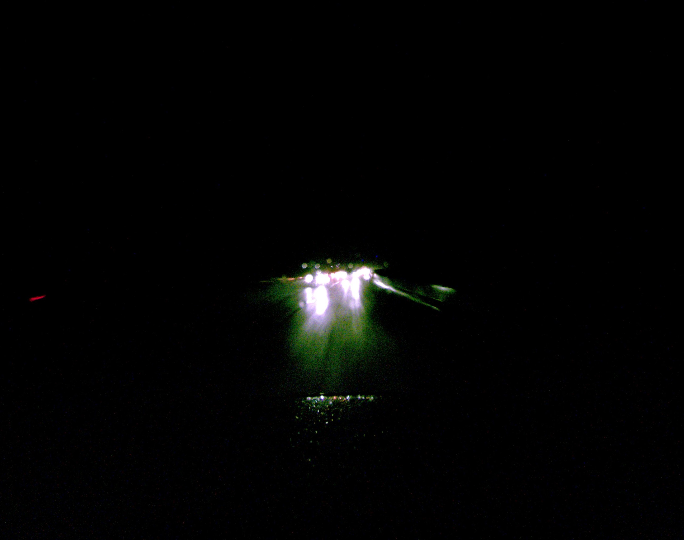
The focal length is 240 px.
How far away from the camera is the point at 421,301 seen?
34.4ft

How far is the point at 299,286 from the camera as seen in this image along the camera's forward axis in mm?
27096

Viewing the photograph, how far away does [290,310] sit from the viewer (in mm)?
10343

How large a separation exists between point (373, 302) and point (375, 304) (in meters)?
0.38

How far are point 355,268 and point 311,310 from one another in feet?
119

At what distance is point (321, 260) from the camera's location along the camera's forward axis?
5.54 meters

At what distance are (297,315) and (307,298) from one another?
622 centimetres

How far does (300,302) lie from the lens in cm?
1285

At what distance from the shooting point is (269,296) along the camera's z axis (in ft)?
55.3

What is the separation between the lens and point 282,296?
16.2 meters

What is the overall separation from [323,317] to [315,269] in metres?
3.71

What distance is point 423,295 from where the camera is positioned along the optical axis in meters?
10.6

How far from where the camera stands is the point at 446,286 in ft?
31.2

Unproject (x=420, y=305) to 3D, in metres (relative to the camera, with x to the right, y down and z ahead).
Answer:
(3.38, 1.42, 10.51)

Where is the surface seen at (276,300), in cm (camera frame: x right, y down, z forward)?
(-394, 167, 1429)

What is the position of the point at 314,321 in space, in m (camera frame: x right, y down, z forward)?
(-0.95, 1.60, 7.93)

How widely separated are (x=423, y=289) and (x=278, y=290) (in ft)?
50.1
